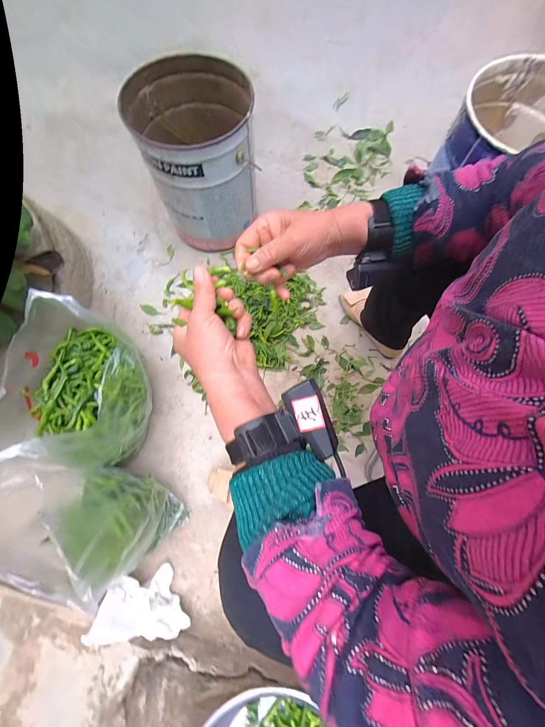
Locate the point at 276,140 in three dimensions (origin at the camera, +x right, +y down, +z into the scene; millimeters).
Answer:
(13, -783, 1007)

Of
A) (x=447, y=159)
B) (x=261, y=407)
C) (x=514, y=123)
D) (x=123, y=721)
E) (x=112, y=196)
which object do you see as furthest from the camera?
(x=112, y=196)

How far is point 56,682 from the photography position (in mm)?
545

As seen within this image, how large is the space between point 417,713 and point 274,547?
0.101 metres

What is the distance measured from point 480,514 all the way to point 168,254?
0.985 metres

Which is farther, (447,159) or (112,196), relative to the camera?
(112,196)

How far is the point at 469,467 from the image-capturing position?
15.1 cm

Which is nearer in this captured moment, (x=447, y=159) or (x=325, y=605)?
(x=325, y=605)

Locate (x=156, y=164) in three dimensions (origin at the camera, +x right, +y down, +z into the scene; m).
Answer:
(-0.262, -0.449, 0.648)

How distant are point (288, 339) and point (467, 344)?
66.0 cm

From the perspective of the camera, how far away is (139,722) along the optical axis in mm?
534

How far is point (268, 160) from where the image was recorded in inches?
40.32

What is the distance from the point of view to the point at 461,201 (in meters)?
0.315

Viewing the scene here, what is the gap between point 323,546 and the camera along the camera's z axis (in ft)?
0.670

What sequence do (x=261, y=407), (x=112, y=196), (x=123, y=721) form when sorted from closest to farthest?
(x=261, y=407)
(x=123, y=721)
(x=112, y=196)

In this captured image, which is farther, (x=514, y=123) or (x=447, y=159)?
(x=514, y=123)

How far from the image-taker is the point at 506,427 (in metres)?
0.147

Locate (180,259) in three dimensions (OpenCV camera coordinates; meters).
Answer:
(-0.290, -0.329, 0.906)

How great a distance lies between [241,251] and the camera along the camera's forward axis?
0.337 m

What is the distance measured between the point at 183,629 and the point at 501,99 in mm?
1504

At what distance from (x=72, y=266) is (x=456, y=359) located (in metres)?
0.992

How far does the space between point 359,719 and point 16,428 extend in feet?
3.004

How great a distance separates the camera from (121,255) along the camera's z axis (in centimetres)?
94.0
